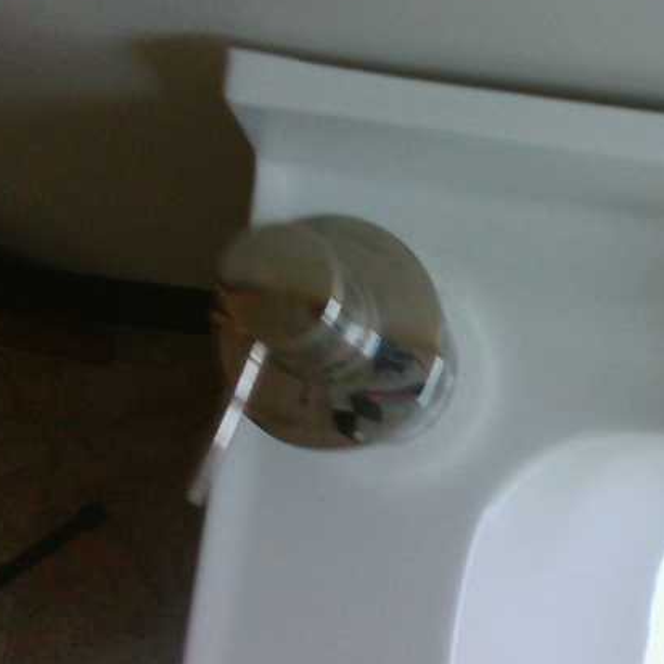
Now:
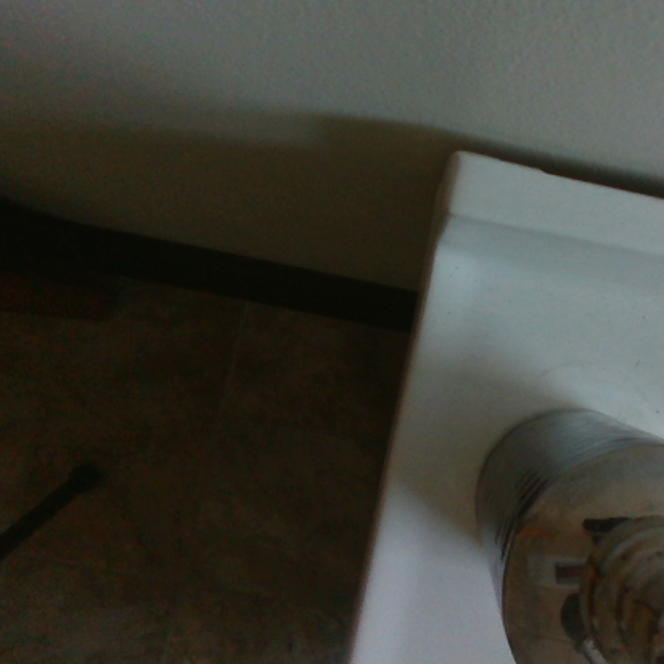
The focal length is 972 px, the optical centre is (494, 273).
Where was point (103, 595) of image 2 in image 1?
[112, 630]
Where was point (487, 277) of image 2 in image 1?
[303, 182]
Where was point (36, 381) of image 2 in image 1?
[44, 427]
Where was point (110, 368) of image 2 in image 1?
[112, 411]
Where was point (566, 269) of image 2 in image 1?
[364, 167]
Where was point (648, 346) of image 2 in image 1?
[446, 233]
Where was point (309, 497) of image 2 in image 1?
hidden
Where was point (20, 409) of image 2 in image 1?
[30, 454]
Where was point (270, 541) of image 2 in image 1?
hidden
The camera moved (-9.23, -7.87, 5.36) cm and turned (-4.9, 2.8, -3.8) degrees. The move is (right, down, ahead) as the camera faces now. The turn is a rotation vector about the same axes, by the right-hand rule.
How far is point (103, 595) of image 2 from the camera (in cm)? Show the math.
Match in image 1: (112, 630)
Lens distortion: small
Without the rotation = (112, 630) rotated by (4.9, -2.8, 3.8) degrees = (47, 518)
Shift in y = 518 - 595 = -77 px
Pixels from centre = 518 - 273 = 245 px
Depth = (focal length × move down - pixels from centre × move ahead) / shift = (972 × (-7.87) - 245 × 5.36) / (-77) = (-7649.64 - 1313.2) / (-77) = -8962.84 / (-77) = 116.4 cm
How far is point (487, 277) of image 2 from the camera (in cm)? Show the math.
Match in image 1: (303, 182)
Lens distortion: small
Without the rotation = (303, 182) rotated by (4.9, -2.8, 3.8) degrees = (260, 81)
Shift in x = 260 - 487 = -227 px
Pixels from centre = 260 - 494 = -234 px
Depth = (focal length × move right - pixels from centre × move ahead) / shift = (972 × (-9.23) - (-234) × 5.36) / (-227) = (-8971.56 - (-1254.24)) / (-227) = -7717.32 / (-227) = 34.0 cm
